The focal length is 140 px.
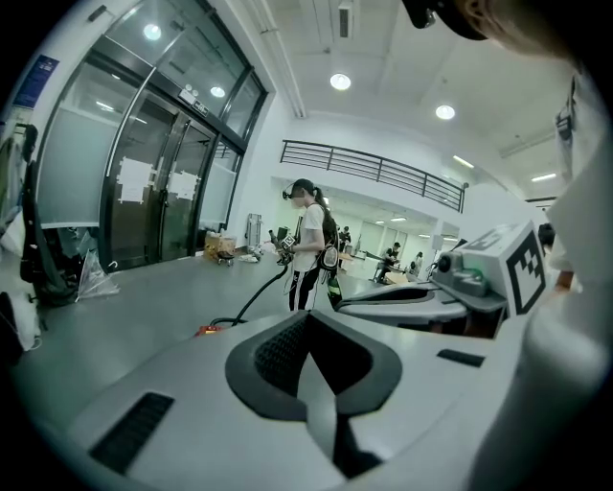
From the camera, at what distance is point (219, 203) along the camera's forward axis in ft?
9.89

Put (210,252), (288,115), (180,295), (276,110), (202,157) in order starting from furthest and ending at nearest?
(288,115)
(276,110)
(210,252)
(202,157)
(180,295)

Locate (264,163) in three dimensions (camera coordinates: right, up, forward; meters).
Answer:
(-1.228, 2.268, 3.757)

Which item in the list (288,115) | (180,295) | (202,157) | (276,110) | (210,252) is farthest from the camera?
(288,115)

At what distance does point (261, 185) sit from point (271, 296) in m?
3.23

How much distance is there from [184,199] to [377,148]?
520.8 cm

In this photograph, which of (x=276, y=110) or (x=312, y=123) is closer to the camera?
(x=276, y=110)

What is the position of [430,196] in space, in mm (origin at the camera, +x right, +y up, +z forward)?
(3857, 1464, 3632)

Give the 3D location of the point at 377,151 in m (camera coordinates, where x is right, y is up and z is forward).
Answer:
(2.181, 2.855, 3.812)

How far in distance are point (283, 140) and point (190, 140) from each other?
10.627ft

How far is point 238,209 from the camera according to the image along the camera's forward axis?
3307 mm

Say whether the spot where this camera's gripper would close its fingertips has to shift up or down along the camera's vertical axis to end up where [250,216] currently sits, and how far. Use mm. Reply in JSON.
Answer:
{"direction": "up", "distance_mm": 782}

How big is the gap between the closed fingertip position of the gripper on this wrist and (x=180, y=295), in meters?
2.12

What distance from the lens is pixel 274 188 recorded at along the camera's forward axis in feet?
15.85

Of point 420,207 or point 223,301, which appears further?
point 420,207

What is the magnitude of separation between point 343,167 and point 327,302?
3.80m

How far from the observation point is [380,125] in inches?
145.22

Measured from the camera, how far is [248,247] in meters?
3.86

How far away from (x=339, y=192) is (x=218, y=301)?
4183 mm

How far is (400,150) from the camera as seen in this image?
366.9cm

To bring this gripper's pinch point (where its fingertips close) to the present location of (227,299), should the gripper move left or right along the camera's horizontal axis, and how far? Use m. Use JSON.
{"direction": "left", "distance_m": 1.062}

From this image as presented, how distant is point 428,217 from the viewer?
3.74 meters

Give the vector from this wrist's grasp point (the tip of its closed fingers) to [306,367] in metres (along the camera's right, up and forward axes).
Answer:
(-0.024, -1.058, 0.938)

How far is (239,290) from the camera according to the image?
6.622 ft

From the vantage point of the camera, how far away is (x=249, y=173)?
3263 millimetres

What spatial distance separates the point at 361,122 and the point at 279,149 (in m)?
2.89

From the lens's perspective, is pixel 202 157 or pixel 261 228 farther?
pixel 261 228
